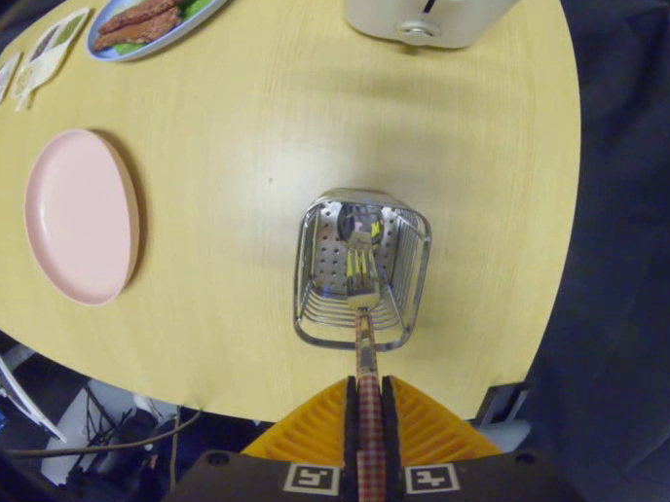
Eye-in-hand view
[request] Which one is more distant from the lens: point (183, 324) or point (248, 146)?
[reply] point (183, 324)
[request] How do point (587, 383) and point (490, 84) compare, which is closer to the camera?
[reply] point (490, 84)
[request] the depth at point (213, 198)?
[reply] 275 mm
